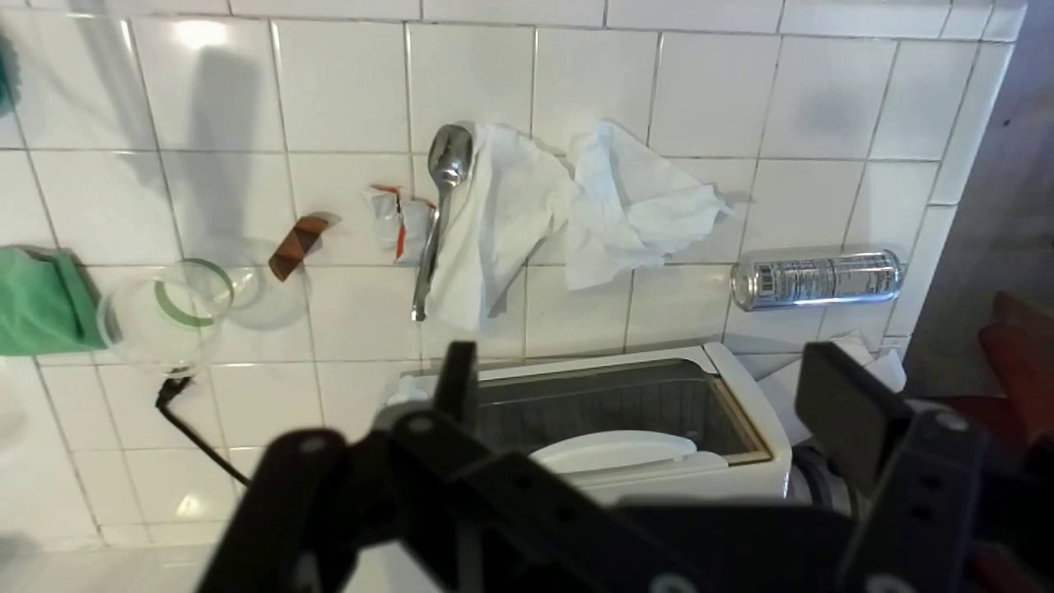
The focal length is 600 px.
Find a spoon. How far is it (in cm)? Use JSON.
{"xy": [451, 145], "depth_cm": 54.8}
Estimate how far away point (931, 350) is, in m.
1.73
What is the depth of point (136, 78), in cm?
51.7
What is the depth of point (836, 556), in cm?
8.5
